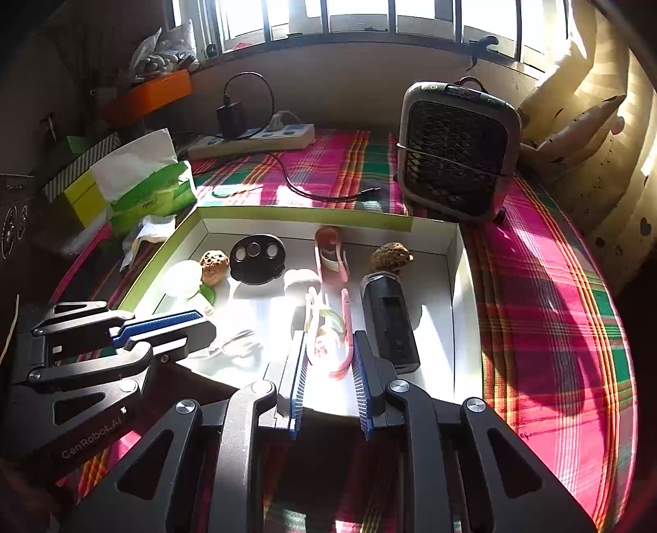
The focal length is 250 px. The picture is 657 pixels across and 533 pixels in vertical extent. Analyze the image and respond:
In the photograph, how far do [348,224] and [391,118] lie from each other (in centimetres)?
40.4

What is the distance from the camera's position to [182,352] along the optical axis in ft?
0.365

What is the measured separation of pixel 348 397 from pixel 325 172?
0.910 feet

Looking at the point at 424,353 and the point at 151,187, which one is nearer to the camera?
the point at 424,353

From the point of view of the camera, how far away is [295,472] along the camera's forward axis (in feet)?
0.355

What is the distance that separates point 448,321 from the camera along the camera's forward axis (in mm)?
161

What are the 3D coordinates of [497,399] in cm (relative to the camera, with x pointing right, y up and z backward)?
(11.0, -8.0, -12.1)

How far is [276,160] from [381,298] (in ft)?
0.997

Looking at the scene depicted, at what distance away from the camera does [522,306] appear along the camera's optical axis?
0.533ft

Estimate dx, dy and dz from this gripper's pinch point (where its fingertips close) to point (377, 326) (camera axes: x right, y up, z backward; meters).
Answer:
(0.028, 0.007, -0.012)

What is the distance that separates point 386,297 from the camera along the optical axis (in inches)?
5.97

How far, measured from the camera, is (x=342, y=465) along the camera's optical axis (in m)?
0.110

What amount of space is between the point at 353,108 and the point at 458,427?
568 mm

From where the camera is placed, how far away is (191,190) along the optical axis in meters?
0.287

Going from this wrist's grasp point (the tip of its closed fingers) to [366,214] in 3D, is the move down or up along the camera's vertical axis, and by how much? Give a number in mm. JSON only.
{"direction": "up", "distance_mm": 84}

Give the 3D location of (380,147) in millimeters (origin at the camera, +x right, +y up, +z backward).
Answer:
(91, 213, -376)

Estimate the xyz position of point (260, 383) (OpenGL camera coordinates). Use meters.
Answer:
(-0.022, -0.037, -0.080)

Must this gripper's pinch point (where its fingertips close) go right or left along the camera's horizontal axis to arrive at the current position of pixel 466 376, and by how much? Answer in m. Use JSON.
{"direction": "right", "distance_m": 0.075}

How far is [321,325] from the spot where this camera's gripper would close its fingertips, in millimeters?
11

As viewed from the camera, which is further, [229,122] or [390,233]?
[229,122]

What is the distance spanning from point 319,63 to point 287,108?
0.437 feet

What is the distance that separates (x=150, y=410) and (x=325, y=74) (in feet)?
1.996

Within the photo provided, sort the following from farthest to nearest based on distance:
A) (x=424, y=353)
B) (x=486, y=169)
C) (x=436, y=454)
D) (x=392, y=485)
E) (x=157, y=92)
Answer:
1. (x=157, y=92)
2. (x=486, y=169)
3. (x=424, y=353)
4. (x=392, y=485)
5. (x=436, y=454)

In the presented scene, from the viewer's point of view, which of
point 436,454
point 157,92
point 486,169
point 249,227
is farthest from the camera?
point 157,92

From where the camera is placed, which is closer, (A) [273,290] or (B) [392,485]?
(B) [392,485]

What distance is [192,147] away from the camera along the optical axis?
416 millimetres

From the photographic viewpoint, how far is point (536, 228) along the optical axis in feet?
0.742
